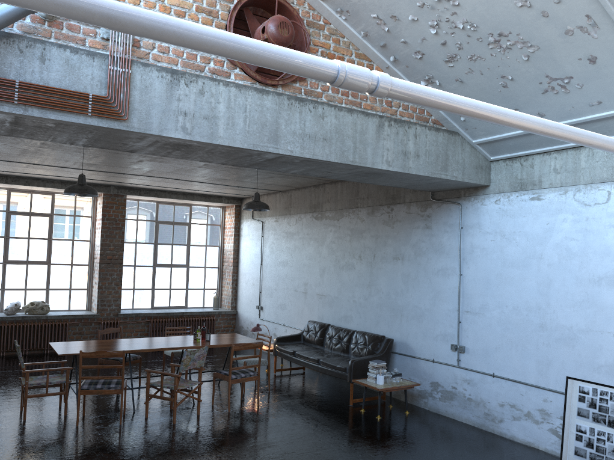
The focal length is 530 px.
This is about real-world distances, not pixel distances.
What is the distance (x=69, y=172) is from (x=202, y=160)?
227 inches

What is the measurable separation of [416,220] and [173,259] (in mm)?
7855

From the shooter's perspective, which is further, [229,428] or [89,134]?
[229,428]

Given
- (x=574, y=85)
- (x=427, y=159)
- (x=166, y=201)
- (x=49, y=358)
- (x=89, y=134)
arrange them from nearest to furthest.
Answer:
(x=89, y=134)
(x=574, y=85)
(x=427, y=159)
(x=49, y=358)
(x=166, y=201)

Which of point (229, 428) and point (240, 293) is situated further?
point (240, 293)

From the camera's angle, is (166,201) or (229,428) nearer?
(229,428)

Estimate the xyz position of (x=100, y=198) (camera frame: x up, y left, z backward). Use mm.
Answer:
(760, 5010, -12950)

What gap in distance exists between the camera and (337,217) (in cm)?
1073

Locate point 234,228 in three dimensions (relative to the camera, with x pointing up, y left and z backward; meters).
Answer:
(0.05, 1.99, -14.55)

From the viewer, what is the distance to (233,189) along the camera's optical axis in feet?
41.7

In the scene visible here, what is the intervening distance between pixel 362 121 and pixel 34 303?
9.36 meters

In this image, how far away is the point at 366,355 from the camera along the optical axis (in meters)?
9.00

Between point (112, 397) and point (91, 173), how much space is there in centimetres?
475

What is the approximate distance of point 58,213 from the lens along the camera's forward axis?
12.9m

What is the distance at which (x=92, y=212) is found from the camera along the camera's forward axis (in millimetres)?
13290

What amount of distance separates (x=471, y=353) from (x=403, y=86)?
6.11 metres

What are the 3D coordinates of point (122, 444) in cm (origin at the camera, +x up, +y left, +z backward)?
(-257, 220, -639)

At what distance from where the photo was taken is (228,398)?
7880mm

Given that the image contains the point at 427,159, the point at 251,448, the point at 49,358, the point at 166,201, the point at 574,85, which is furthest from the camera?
the point at 166,201

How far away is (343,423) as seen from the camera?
753 cm

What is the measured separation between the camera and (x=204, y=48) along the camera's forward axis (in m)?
1.96

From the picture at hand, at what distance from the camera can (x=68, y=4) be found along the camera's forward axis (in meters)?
1.69

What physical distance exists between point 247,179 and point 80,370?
5245mm
